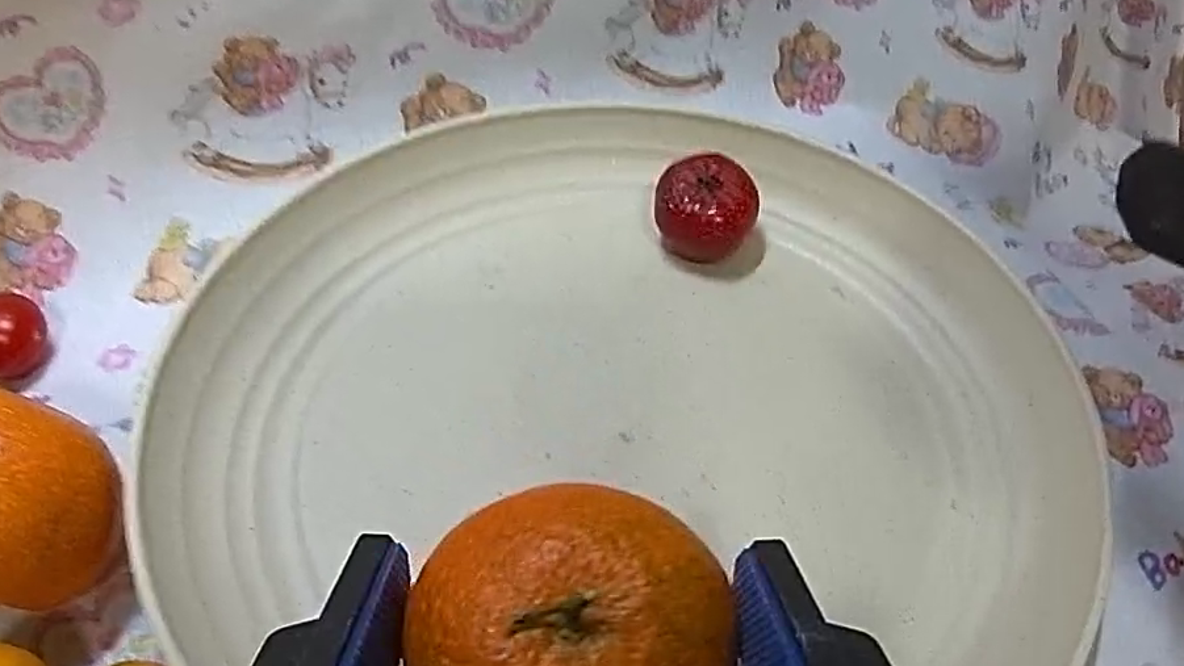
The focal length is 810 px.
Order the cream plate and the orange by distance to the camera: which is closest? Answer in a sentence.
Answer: The nearer to the camera, of the cream plate and the orange, is the orange.
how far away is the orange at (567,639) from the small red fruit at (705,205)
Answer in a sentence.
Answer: The orange lies at a distance from the small red fruit of about 12.4 cm.
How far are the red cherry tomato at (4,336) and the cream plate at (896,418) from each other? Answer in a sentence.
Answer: A straight line from the red cherry tomato to the cream plate would be 22.2 cm long.
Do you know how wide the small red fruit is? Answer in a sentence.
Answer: Side to side, the width of the small red fruit is about 2.7 cm.
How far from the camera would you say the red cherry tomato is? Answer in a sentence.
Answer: The image puts the red cherry tomato at a depth of 17.5 cm.
